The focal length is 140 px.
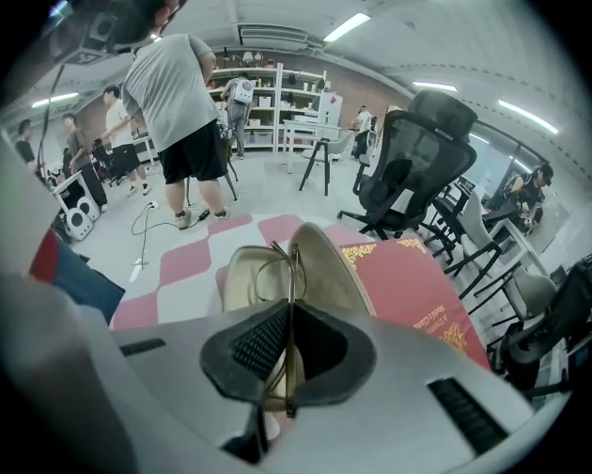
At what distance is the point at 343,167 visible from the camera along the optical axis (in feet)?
8.422

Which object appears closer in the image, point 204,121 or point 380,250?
point 380,250

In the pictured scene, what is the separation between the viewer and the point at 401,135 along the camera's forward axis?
18.66 inches

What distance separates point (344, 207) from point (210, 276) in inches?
61.48

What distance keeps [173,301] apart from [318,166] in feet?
8.885

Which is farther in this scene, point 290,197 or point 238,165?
point 238,165

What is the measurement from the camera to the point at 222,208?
42.24 inches

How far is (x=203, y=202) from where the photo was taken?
134.5 centimetres

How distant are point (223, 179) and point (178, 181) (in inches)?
42.18

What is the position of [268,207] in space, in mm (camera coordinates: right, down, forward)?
(-285, -304, 1412)

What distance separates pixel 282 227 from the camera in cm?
25.7

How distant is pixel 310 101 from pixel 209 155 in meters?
3.185

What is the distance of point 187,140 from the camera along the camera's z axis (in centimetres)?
60.7

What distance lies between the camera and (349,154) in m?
3.343

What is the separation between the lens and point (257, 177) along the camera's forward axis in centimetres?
191.7

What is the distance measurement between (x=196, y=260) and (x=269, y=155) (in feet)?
10.265

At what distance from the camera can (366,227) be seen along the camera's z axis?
112.6cm

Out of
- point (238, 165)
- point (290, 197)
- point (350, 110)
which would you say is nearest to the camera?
point (290, 197)

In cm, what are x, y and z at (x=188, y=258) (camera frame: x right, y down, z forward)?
(-16.5, 3.4, 18.6)

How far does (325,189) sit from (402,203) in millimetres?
1044

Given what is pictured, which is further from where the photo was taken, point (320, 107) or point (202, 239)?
point (320, 107)

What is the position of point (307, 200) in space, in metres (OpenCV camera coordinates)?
(0.133, -0.409, 1.560)

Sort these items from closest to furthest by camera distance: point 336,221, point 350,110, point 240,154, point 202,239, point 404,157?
point 202,239, point 404,157, point 336,221, point 240,154, point 350,110
